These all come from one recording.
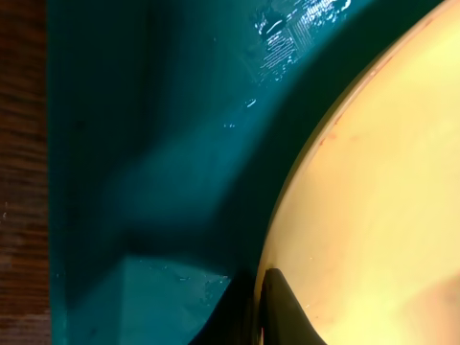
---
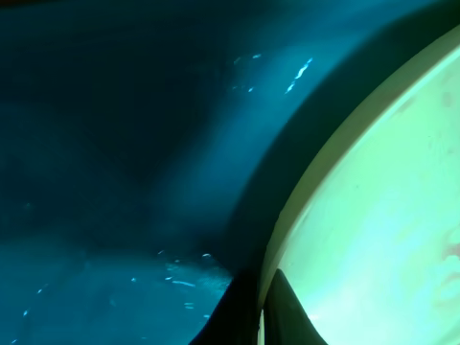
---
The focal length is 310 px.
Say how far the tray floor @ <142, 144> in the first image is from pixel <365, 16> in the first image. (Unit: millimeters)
I'd say 66 mm.
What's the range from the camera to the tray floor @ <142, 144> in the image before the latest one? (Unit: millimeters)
Close to 82 mm.
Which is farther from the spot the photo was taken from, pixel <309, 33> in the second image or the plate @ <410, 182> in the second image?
The plate @ <410, 182> in the second image is further away.
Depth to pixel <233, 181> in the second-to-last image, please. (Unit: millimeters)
It's roughly 89 mm from the lens.
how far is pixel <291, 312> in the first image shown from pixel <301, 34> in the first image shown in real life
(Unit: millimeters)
~65 mm
